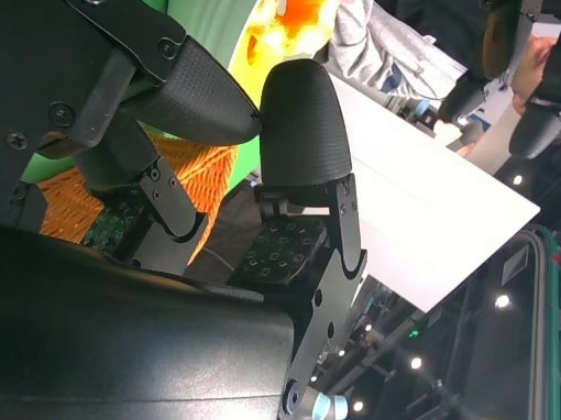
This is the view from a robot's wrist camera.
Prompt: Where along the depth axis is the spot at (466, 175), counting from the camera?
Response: 2.62 meters.

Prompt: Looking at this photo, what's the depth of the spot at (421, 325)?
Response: 5.27 meters.

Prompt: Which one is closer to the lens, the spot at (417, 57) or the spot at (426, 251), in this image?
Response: The spot at (417, 57).

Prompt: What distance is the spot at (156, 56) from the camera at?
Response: 0.08 meters.

